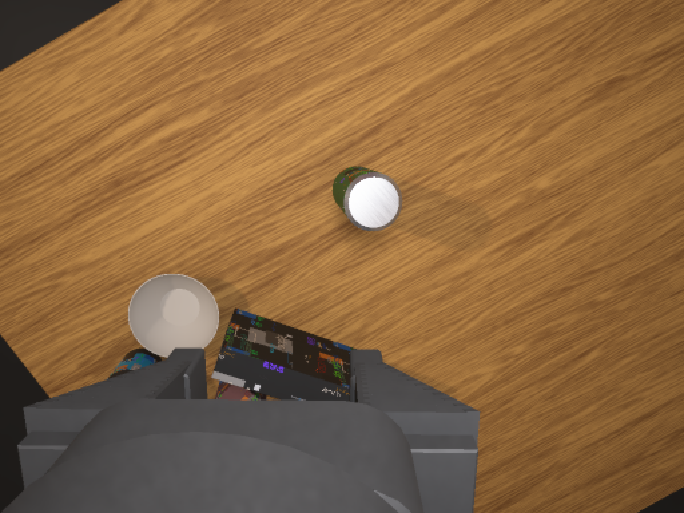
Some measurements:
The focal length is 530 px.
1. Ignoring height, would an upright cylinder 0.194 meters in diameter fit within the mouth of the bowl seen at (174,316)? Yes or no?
No
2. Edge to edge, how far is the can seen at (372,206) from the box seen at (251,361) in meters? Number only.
0.151
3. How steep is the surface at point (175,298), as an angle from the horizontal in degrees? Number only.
0
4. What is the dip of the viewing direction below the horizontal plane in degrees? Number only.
76
